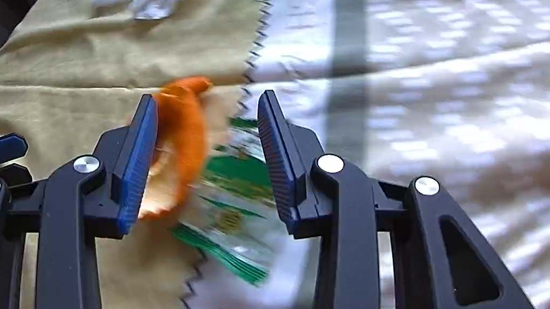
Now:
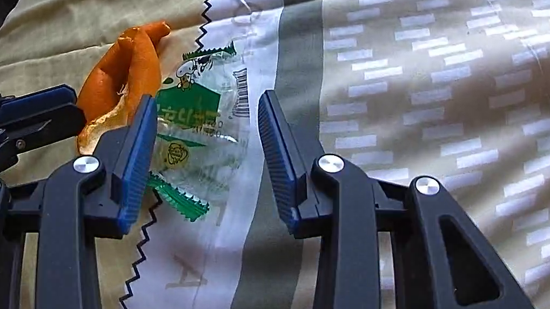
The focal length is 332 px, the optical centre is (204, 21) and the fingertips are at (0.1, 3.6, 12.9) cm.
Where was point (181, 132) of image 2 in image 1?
[235, 200]
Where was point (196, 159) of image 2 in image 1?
[250, 226]
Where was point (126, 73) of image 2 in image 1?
[165, 128]
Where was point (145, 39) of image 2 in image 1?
[193, 100]
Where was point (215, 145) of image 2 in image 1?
[270, 215]
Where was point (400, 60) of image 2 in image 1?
[434, 144]
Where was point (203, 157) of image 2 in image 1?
[258, 225]
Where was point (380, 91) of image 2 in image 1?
[417, 172]
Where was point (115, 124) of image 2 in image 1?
[158, 181]
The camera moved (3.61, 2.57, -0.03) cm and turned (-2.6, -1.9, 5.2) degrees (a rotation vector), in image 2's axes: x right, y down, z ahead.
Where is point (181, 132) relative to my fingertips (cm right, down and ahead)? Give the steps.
Same point in image 1: (235, 200)
Lens distortion: too large to triangulate
Depth by eye ≈ 13.9 cm
Right of the camera ≈ -1.0 cm
Down from the camera ≈ 4.8 cm
From the fingertips = (right, down, depth) - fingertips = (-1.0, 4.8, 13.9) - (0.1, 3.6, 12.9) = (-1.1, 1.2, 1.0) cm
Between the fingers? maybe
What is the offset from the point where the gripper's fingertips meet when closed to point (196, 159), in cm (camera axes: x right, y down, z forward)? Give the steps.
Same point in image 1: (250, 226)
Lens distortion: too large to triangulate
Depth by eye ≈ 13.4 cm
Right of the camera ≈ -0.3 cm
Down from the camera ≈ 5.9 cm
From the fingertips = (right, down, depth) - fingertips = (-0.3, 5.9, 13.4) - (0.1, 3.6, 12.9) = (-0.4, 2.3, 0.5) cm
Between the fingers? no
